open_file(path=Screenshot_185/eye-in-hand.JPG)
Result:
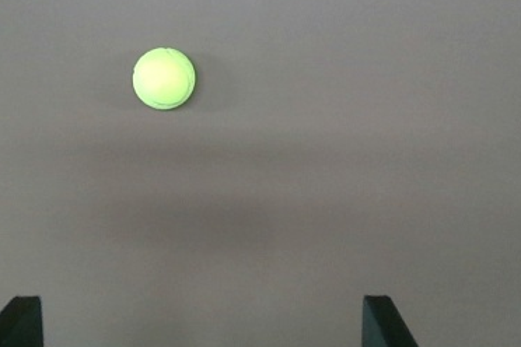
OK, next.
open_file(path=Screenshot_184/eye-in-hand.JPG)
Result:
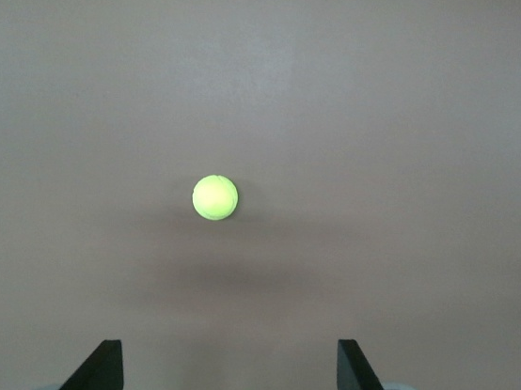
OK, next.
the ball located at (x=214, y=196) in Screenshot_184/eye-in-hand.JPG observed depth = 51.9 centimetres
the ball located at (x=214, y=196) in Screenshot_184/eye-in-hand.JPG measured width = 6.7 centimetres
